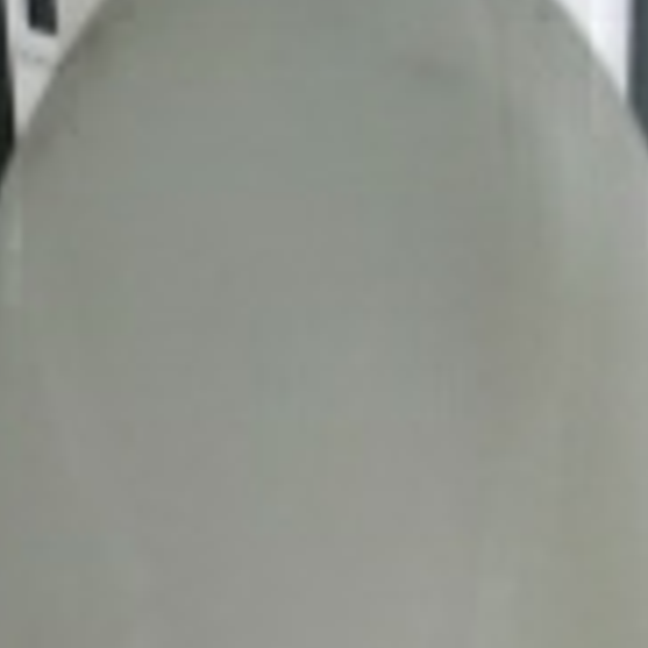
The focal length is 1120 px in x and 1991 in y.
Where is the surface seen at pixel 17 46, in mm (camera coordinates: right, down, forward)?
(-57, -29, 205)

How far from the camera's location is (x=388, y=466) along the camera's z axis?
3.05 inches

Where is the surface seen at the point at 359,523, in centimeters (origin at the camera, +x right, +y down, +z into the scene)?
(0.2, 0.7, 7.7)

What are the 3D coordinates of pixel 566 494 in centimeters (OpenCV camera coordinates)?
(1.6, 0.6, 8.1)

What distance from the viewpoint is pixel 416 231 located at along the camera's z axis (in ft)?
0.263

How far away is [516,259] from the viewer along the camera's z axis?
0.267 ft

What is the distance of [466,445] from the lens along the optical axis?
0.079 m

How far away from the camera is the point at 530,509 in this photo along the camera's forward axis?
0.080 metres

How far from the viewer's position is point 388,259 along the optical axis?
79mm

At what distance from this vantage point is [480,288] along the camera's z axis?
0.080 meters

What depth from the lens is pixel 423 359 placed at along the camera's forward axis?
7.9 cm

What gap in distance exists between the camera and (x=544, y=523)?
0.263ft
